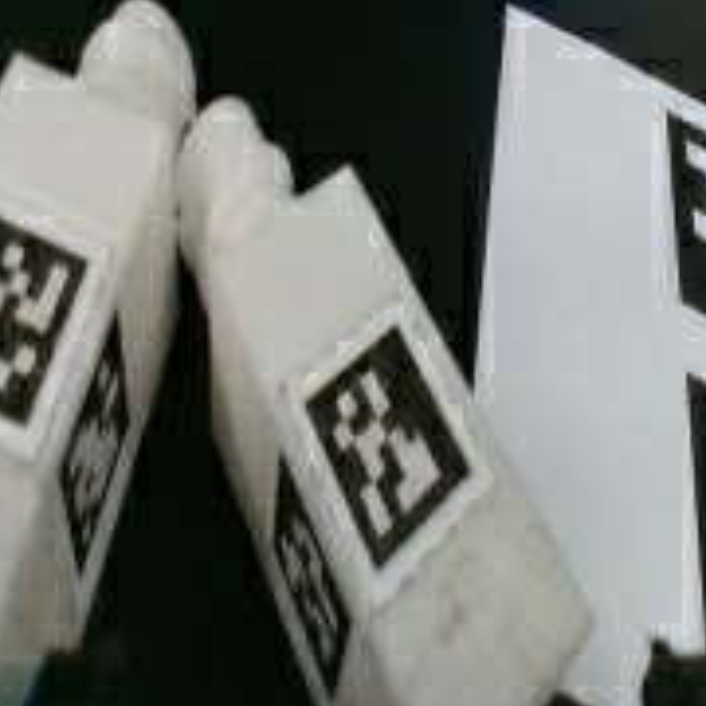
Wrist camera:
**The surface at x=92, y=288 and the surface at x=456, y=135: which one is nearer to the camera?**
surface at x=92, y=288

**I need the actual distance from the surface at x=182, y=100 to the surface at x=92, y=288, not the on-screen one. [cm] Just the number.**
4.3

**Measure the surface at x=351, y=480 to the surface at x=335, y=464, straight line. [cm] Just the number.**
0.3

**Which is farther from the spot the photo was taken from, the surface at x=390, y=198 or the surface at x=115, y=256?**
surface at x=390, y=198

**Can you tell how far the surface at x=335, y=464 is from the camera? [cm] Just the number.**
9.5

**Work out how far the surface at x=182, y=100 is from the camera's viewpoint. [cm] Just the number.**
13.5

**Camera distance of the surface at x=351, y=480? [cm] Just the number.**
9.5

